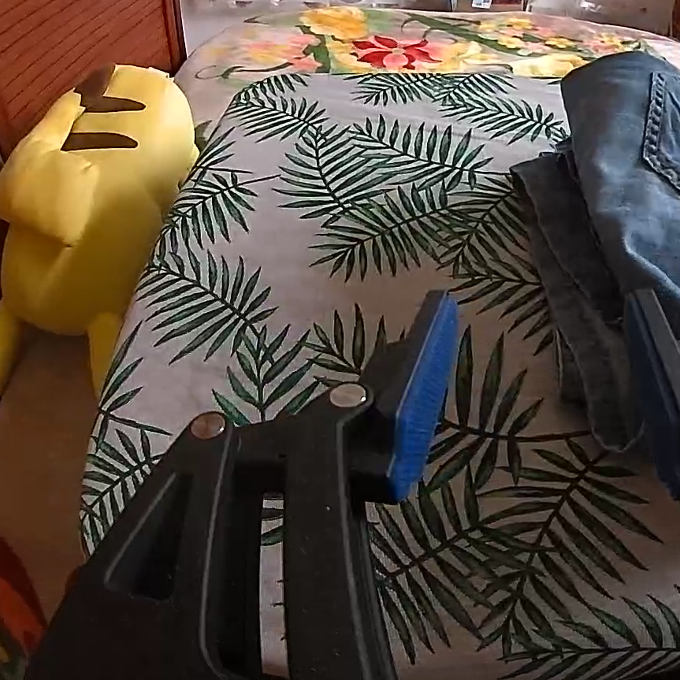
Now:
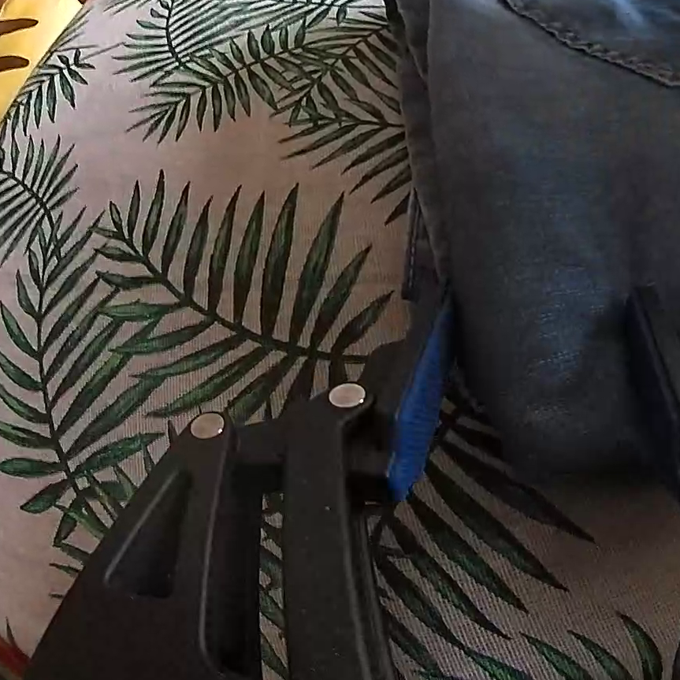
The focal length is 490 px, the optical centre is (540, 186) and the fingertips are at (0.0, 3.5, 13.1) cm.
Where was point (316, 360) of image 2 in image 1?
[498, 440]
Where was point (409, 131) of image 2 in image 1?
[547, 292]
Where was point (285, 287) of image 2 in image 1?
[472, 394]
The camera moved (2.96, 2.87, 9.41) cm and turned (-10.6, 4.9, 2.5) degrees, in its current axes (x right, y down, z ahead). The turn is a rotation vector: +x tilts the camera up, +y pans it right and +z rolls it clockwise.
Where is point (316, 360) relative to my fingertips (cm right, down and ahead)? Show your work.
Same point in image 1: (498, 440)
Lens distortion: too large to triangulate
Depth: about 11.9 cm
Right of the camera: about -6.2 cm
Down from the camera: about 4.8 cm
Offset = (right, down, depth) - fingertips = (-6.2, 4.8, 11.9) - (0.0, 3.5, 13.1) = (-6.2, 1.3, -1.2) cm
Would closing now pinch that exact spot? no
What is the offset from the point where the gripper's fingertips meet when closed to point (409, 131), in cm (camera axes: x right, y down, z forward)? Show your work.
Same point in image 1: (547, 292)
Lens distortion: small
Corrected for the turn = (547, 292) rotated by (10.6, -4.9, -2.5) degrees = (508, 200)
Parallax in x = 508 - 409 = 99 px
Pixels from centre = 508 - 540 = -32 px
Depth = (focal length * move right - pixels from centre * move ahead) / parallax = (490 * 2.96 - (-32) * 9.41) / 99 = (1450.4 - (-301.12)) / 99 = 1751.52 / 99 = 17.7 cm
Right of the camera: about -4.9 cm
Down from the camera: about -2.1 cm
Offset = (right, down, depth) - fingertips = (-4.9, -2.1, 17.7) - (0.0, 3.5, 13.1) = (-4.9, -5.6, 4.6) cm
Would closing now pinch that exact spot? no
